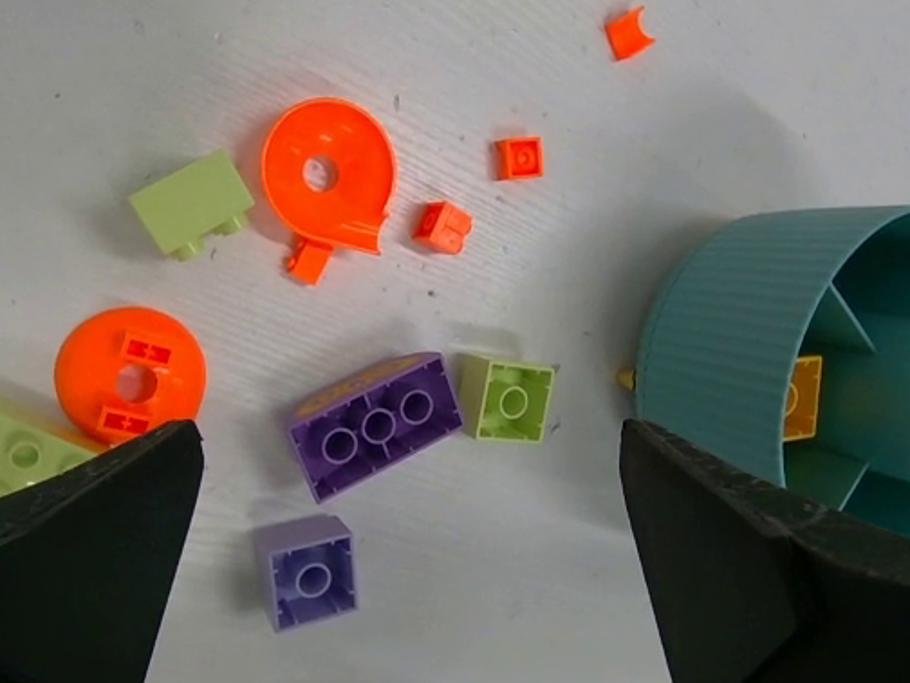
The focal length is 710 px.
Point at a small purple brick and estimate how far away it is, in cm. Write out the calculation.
Location: (398, 407)
Opposite edges: (299, 457), (450, 381)
Size in the image = sqrt((450 - 299)^2 + (457 - 381)^2) = 169 px
Real size ≈ 6.2 cm
Distance = focal length * real size / size in the image = 710 * 6.2 / 169 = 26.0 cm
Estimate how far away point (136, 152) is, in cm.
22.6
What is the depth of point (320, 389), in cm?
26.7
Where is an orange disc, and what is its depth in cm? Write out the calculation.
Location: (129, 367)
Opposite edges: (59, 394), (199, 347)
Size in the image = sqrt((199 - 59)^2 + (394 - 347)^2) = 148 px
Real size ≈ 4.6 cm
Distance = focal length * real size / size in the image = 710 * 4.6 / 148 = 22.1 cm
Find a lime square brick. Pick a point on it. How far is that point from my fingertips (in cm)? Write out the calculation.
Where the fingertips would meet: pixel (405, 436), depth ≈ 14.9 cm
Lime square brick: pixel (201, 199), depth ≈ 20.9 cm
Ahead = object depth - fingertip depth = 20.9 - 14.9 = 6.0 cm
Right of the fingertips ≈ -6.3 cm
Down from the fingertips ≈ -6.3 cm
Total distance = sqrt(ahead^2 + right^2 + down^2) = sqrt(6.0^2 + (-6.3)^2 + (-6.3)^2) = 10.7 cm
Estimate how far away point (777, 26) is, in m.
0.342
